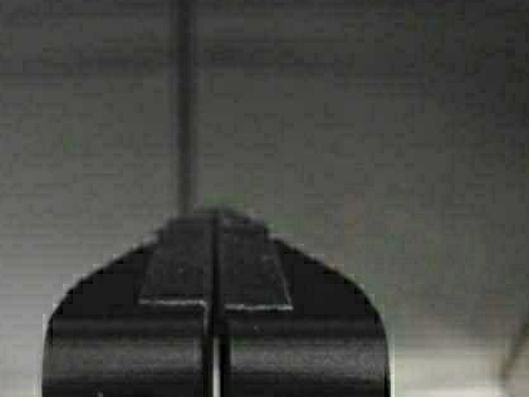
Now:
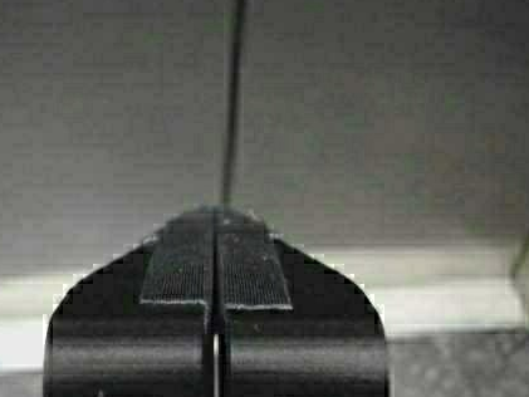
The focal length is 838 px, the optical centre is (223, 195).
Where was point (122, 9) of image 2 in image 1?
[60, 127]
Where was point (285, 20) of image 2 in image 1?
[241, 130]
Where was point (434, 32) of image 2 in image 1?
[403, 133]
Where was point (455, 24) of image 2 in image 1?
[426, 124]
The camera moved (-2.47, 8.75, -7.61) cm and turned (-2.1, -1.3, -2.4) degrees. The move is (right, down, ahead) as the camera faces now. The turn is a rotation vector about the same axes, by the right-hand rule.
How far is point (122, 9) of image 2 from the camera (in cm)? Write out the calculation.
Same point in image 1: (60, 127)
Lens distortion: small
With the camera's turn undone = (60, 127) rotated by (2.1, 1.3, 2.4) degrees = (83, 90)
Parallax in y = 90 - 9 = 81 px
Pixels from centre = 90 - 195 = -105 px
Depth = (focal length · move down - pixels from centre · move ahead) / parallax = (838 · 8.75 - (-105) · (-7.61)) / 81 = (7332.5 - 799.05) / 81 = 6533.45 / 81 = 80.7 cm
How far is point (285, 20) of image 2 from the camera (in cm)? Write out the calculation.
Same point in image 1: (241, 130)
Lens distortion: small
With the camera's turn undone = (241, 130) rotated by (2.1, 1.3, 2.4) degrees = (263, 100)
Parallax in y = 100 - 20 = 80 px
Pixels from centre = 100 - 195 = -95 px
Depth = (focal length · move down - pixels from centre · move ahead) / parallax = (838 · 8.75 - (-95) · (-7.61)) / 80 = (7332.5 - 722.95) / 80 = 6609.55 / 80 = 82.6 cm
